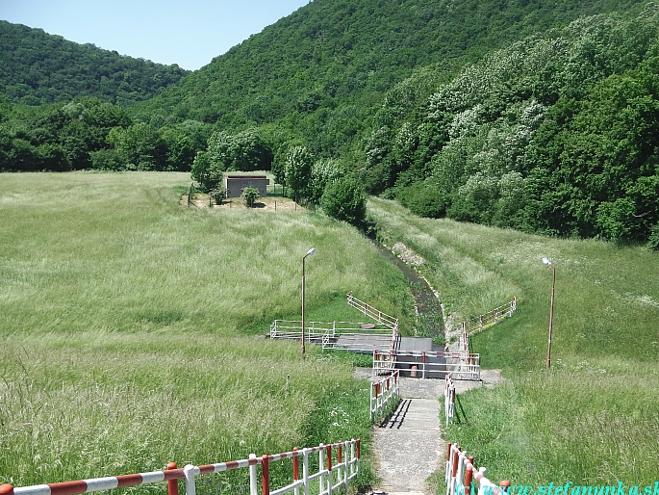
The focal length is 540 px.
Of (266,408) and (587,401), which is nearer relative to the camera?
(266,408)

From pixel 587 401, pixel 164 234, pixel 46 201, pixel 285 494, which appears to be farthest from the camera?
pixel 46 201

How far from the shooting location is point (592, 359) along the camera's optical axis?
25417 millimetres

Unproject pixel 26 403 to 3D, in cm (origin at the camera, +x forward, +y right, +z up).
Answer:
(885, -497, -257)

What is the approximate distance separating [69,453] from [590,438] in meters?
9.35

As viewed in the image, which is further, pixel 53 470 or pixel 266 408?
pixel 266 408

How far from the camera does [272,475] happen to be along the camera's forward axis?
9.75 m

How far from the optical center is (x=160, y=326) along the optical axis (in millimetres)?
32161

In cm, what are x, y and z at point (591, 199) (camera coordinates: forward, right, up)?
(4809, 2321, 422)

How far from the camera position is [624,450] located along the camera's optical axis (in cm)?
964

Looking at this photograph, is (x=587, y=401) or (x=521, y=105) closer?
(x=587, y=401)

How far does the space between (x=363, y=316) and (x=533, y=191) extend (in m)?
26.9

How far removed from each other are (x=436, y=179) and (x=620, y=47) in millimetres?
25589

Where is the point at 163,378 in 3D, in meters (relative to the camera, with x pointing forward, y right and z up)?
(14.74, -4.55, -3.59)

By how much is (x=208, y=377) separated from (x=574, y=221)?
46.3 meters

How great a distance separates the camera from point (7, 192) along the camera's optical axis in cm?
6385

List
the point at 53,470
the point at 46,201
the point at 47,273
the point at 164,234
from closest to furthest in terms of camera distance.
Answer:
the point at 53,470 < the point at 47,273 < the point at 164,234 < the point at 46,201

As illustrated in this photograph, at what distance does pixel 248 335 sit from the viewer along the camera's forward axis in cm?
3306

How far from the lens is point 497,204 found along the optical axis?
5994cm

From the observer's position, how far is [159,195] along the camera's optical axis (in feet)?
222

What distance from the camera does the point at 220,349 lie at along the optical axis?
25246 mm

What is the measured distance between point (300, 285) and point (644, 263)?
25.8 m

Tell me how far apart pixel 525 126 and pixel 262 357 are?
157 ft
